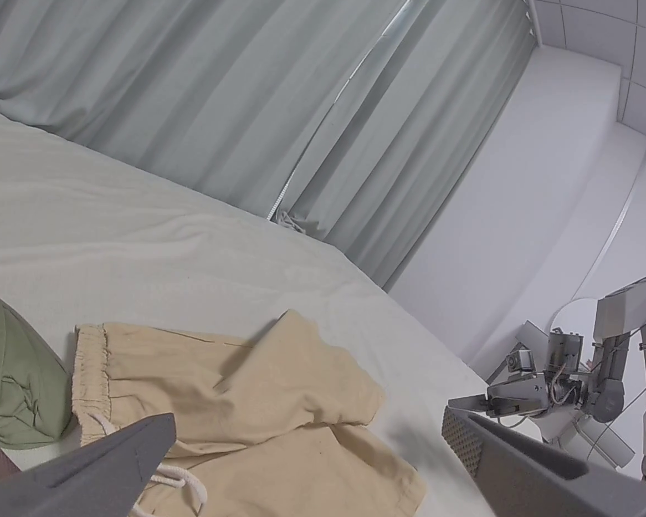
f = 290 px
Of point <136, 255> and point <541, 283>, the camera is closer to point <136, 255>.
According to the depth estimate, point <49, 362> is 16.8 centimeters from the camera.
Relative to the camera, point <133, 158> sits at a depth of 90.6 centimeters.
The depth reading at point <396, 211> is 193.5 centimeters.
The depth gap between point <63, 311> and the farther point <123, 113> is 56.5 centimeters.
